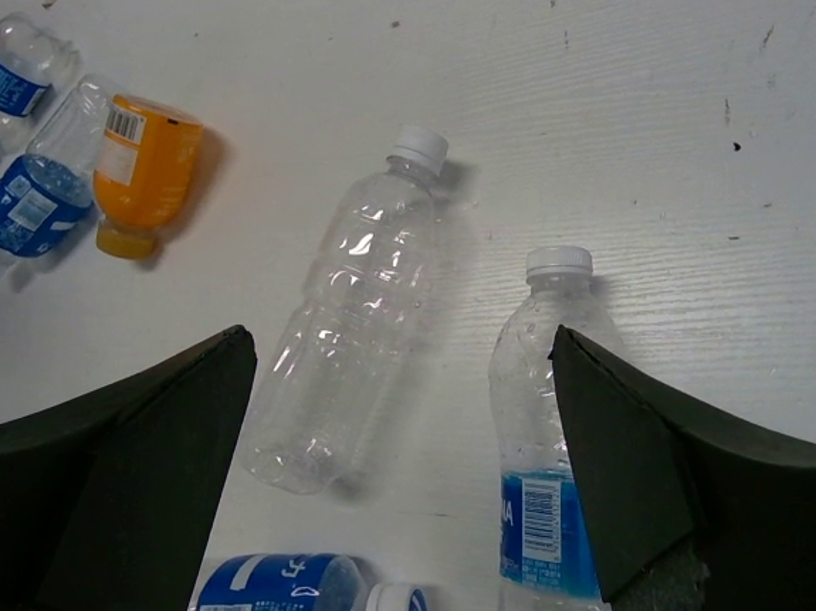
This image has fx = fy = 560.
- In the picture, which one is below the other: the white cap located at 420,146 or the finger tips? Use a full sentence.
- The finger tips appear below the white cap located at 420,146 in the picture.
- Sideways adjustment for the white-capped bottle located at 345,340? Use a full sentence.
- Relative to the jaws, the side-to-side position of the white-capped bottle located at 345,340 is 1.5 inches to the left.
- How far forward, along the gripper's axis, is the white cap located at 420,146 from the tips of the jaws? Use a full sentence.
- The fingertips would draw level with the white cap located at 420,146 after a forward move of 6.9 inches.
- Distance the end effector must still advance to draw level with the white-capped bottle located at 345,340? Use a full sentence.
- In the pointing direction, the distance still to close between the jaws and the white-capped bottle located at 345,340 is 3.3 inches.
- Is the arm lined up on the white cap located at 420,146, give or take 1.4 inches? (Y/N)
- N.
